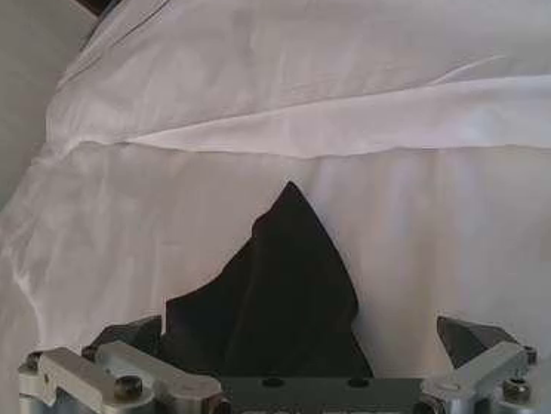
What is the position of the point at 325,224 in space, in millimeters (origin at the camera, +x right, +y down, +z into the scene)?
(28, 10, 326)

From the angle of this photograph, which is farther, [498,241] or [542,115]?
[498,241]

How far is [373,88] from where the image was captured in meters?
0.287

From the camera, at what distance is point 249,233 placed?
14.81 inches

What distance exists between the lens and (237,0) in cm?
51.9

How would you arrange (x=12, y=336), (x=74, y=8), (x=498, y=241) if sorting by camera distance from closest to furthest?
(x=498, y=241) < (x=12, y=336) < (x=74, y=8)

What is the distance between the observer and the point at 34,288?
0.709m

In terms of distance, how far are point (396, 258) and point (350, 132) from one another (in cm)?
7.6

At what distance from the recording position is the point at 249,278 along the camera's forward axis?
1.136ft

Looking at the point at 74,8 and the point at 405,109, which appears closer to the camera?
the point at 405,109

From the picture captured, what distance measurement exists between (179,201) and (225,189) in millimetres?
62

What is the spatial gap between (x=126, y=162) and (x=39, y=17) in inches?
119.95

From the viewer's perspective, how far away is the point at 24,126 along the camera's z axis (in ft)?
10.813

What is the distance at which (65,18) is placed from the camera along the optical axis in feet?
11.045

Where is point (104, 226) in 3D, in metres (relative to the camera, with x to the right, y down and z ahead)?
(-0.181, 0.020, 0.614)

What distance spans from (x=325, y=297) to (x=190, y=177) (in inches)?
9.15

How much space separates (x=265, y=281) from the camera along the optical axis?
0.329m

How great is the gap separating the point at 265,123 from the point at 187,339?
147 millimetres

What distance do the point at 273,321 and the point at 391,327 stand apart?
7.5 centimetres

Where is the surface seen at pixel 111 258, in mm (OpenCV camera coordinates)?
(-155, 49, 549)

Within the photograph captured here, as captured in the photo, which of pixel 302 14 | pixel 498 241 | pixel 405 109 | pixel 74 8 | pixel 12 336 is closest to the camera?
pixel 498 241

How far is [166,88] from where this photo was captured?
1.962 ft

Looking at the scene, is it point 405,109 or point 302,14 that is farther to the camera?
point 302,14
